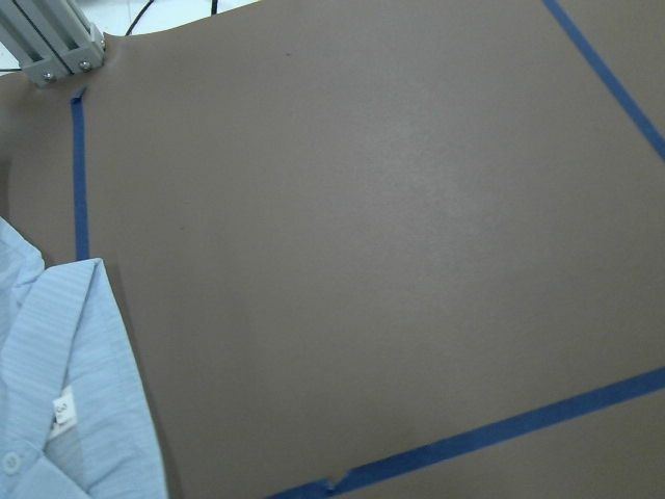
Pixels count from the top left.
**Question:** Give the 3D distance separating the spot at column 311, row 101 and the spot at column 502, row 337.
Options: 22.6 centimetres | 35.6 centimetres
**Answer:** 22.6 centimetres

**Question:** Which one is more distant from the lens: the spot at column 441, row 317 or the spot at column 149, row 86?
Options: the spot at column 441, row 317 | the spot at column 149, row 86
**Answer:** the spot at column 149, row 86

**Question:** camera to the spot at column 52, row 355 distance pls
Options: 12.9 centimetres | 8.4 centimetres | 20.0 centimetres | 30.9 centimetres
**Answer:** 30.9 centimetres

